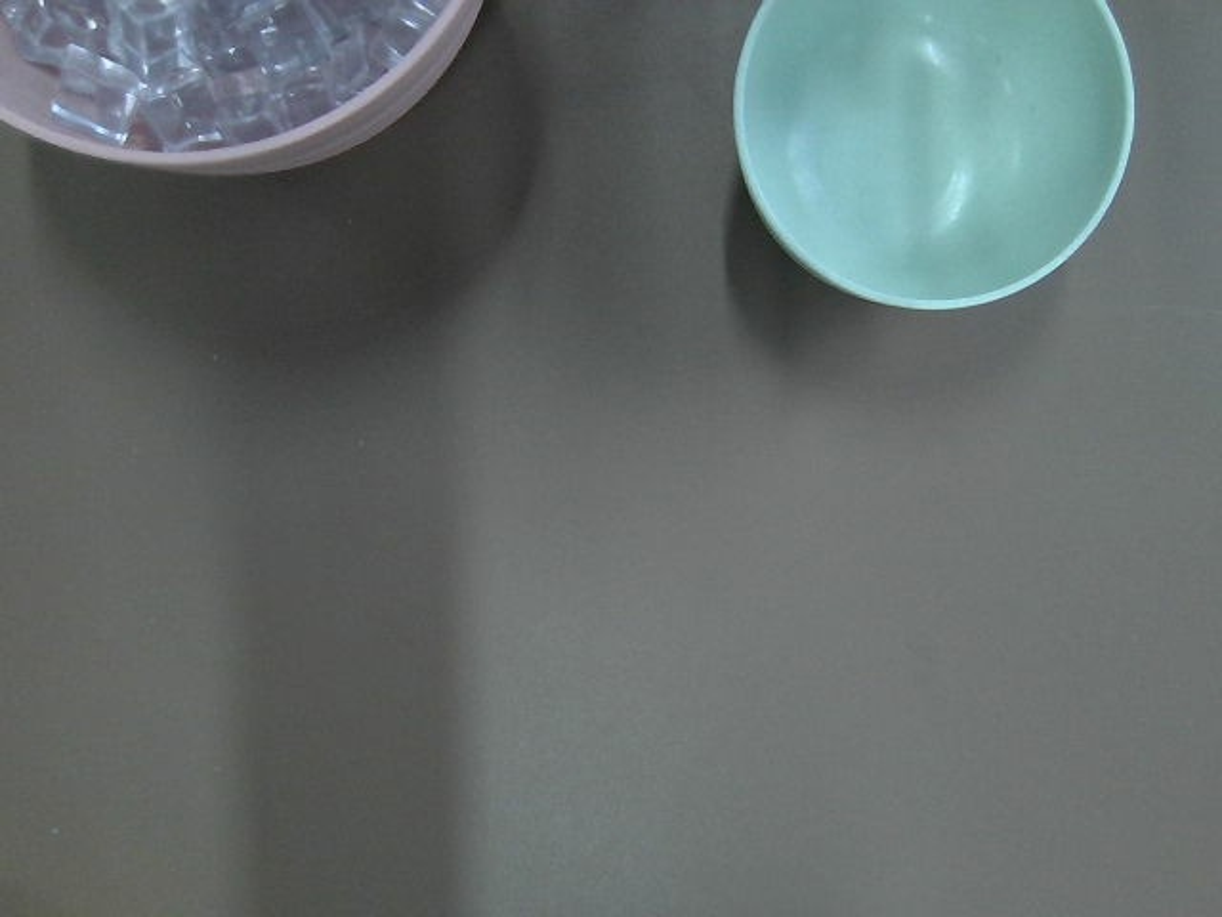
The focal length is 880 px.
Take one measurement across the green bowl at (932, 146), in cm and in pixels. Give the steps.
True size ≈ 13.3 cm
Edge pixels: (739, 155), (1129, 155)
Size in pixels = 1129 - 739 = 390 px
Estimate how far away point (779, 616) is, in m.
0.36
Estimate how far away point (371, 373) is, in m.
0.35
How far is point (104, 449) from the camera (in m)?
0.35
